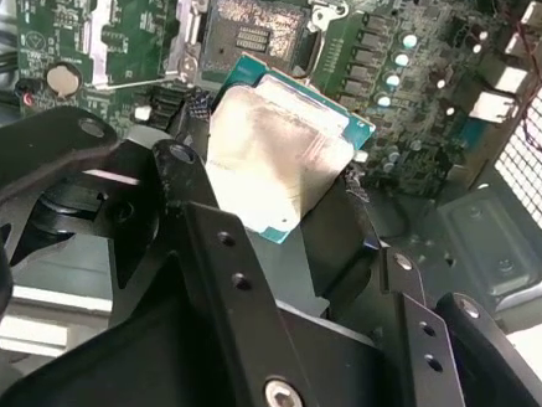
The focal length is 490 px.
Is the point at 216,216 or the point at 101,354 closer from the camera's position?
the point at 101,354

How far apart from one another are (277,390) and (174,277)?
3.2 cm

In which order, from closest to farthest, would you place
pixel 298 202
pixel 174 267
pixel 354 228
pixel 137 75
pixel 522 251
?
pixel 174 267 → pixel 354 228 → pixel 298 202 → pixel 522 251 → pixel 137 75

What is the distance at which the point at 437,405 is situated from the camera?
0.254 ft

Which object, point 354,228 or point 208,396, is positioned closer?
point 208,396

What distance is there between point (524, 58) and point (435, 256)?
0.418 feet

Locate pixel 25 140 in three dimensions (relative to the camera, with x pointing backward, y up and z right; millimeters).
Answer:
(-85, 11, -44)

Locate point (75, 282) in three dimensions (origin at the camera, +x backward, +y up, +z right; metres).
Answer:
(-0.226, -0.037, -0.092)

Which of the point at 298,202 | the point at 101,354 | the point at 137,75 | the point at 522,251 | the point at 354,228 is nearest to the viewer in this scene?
the point at 101,354

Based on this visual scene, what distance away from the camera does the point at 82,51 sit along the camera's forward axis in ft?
0.97

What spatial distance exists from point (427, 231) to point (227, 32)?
18.0 cm

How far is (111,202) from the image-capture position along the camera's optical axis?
0.10 metres

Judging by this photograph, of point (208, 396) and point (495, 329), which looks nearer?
point (208, 396)

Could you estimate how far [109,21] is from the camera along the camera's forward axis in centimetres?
28.7

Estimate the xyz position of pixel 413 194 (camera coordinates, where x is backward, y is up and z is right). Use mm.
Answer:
(-376, 7, 106)

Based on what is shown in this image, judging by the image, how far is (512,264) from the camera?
26.6 centimetres

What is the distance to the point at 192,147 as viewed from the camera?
0.398 feet

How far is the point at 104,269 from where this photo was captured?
24.1 centimetres

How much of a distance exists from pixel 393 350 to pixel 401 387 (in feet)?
0.03

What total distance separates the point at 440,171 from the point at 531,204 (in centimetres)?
8.1

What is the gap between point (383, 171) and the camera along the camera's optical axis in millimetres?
363

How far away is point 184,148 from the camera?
0.377 feet

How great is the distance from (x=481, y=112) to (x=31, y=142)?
281 mm
